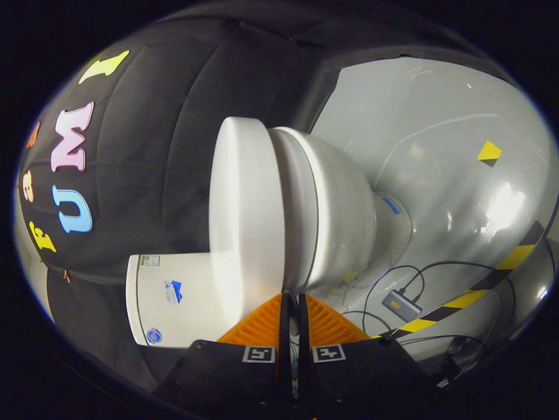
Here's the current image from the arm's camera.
**What's the z-distance of the pale glossy floor seen at (441, 146) from the camera? Use cm. Roughly is fine. Answer in JSON.**
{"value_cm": 30}

**If I'm looking through this camera, how far away is the white cistern seen at (173, 297)? Use cm. Roughly is fine. Answer in JSON.**
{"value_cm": 41}

**whats closer to the camera pixel (173, 219) or the black cloth wall seen at (161, 175)
Answer in JSON.**
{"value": "black cloth wall seen at (161, 175)"}

**Not the pixel distance, the real one: how far is pixel (363, 126) from the pale glossy floor seen at (441, 146)? Use cm. Roughly is fine. Answer in JSON.**
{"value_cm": 30}

**What's the distance from my viewpoint to pixel (232, 103)? Use cm. Roughly is fine. Answer in JSON.**
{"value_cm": 70}

**Kindly provide the distance between the black cloth wall seen at (161, 175) and the white cistern seen at (173, 297). Use cm. Roughly is fine. Answer in JSON.**
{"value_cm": 62}

**What's the spatial distance between pixel (365, 92) and pixel (232, 103)? Use cm. Roughly is fine. Answer in JSON.**
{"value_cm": 57}

**Depth check: which is nearer the camera, pixel (358, 137) or pixel (206, 287)? Answer in JSON.**
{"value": "pixel (206, 287)"}

